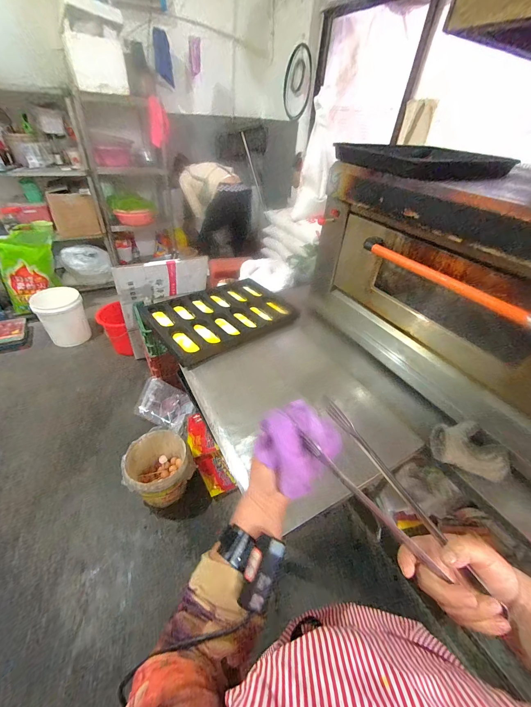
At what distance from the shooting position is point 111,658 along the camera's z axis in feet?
3.104

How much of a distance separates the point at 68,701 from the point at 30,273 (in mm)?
2415

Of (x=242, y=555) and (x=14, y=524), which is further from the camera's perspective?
(x=14, y=524)

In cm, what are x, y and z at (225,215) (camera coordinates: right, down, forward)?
(-38.5, -132.4, 263.6)

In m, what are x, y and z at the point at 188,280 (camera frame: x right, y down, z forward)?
(-0.476, -0.450, 1.710)

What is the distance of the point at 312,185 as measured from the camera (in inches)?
83.86

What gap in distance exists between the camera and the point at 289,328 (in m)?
1.266

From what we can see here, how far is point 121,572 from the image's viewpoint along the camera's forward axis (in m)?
1.088

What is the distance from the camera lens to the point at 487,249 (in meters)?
0.717

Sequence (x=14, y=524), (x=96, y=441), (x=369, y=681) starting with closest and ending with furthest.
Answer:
1. (x=369, y=681)
2. (x=14, y=524)
3. (x=96, y=441)

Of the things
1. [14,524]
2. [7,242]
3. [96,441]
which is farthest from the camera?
[7,242]

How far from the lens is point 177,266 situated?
1634 mm

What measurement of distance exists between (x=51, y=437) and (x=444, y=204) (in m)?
2.106

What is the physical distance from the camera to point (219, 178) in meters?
2.301

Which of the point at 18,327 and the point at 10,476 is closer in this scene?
the point at 10,476

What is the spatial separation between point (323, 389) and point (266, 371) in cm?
22.2

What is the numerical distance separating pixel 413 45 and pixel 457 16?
1687mm

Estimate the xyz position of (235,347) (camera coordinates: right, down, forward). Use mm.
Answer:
(-121, -23, 1129)

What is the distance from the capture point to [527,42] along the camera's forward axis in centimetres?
102.9

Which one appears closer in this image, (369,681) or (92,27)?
(369,681)

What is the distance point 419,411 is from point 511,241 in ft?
1.934

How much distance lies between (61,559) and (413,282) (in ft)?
5.814

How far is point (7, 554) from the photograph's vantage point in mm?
1107
